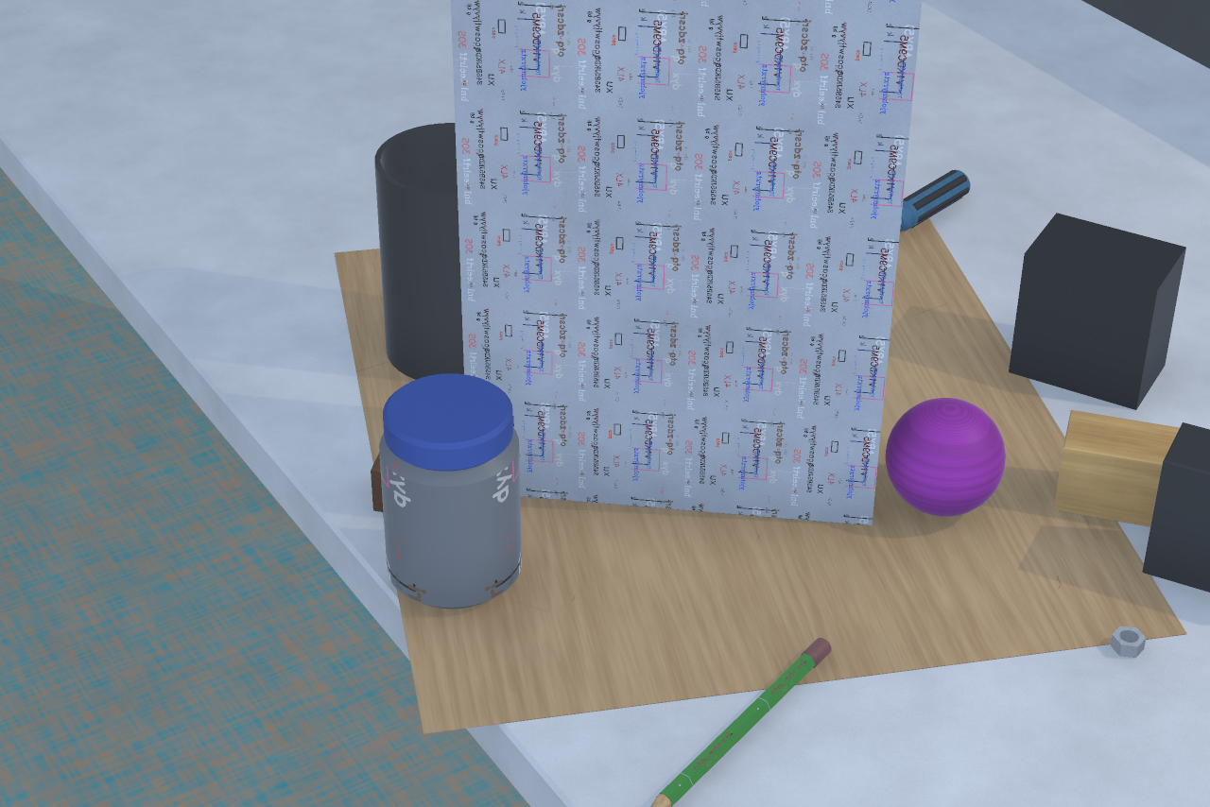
distance camera to the nut at (1130, 637) (cm) = 100
camera depth of the jar at (451, 490) (cm) = 97
distance from the ball at (945, 456) to the block at (1096, 310) (cm) = 15
nearer item, point (955, 176) vs point (112, 329) = point (955, 176)
the jar at (451, 490) / point (239, 687) distance (cm) = 116
the ball at (945, 456) z-depth (cm) = 103
the nut at (1130, 637) to point (932, 710) dist (cm) = 10
distance camera to point (1148, 567) (cm) = 103
